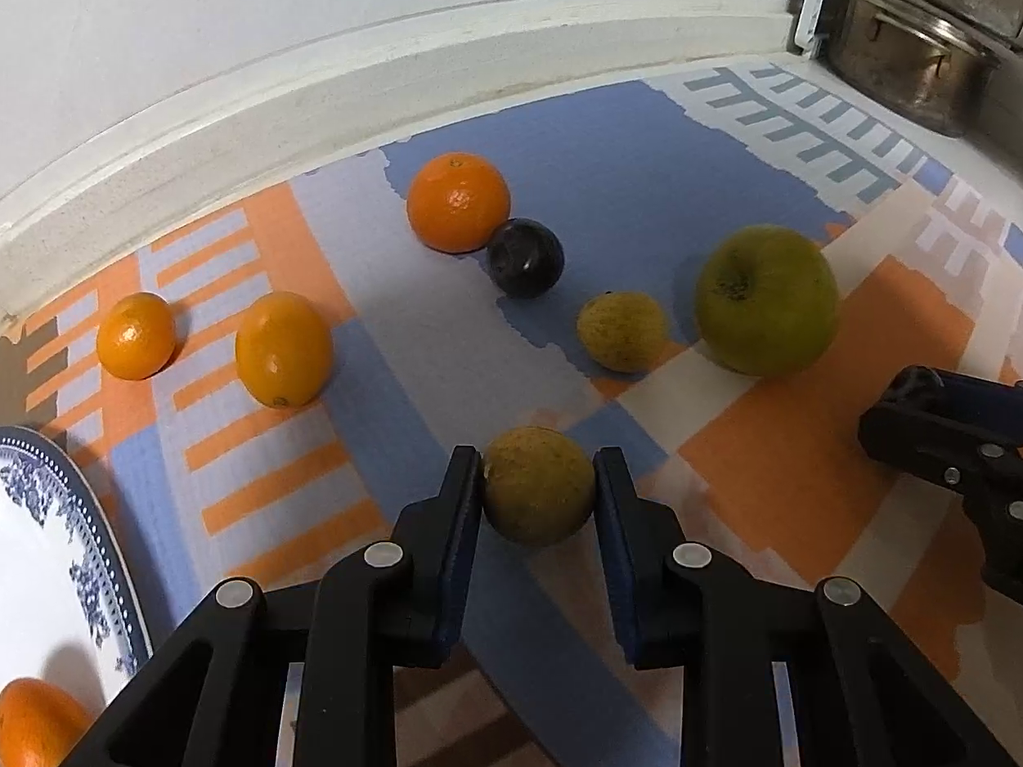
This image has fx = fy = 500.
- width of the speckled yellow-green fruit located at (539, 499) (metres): 0.024
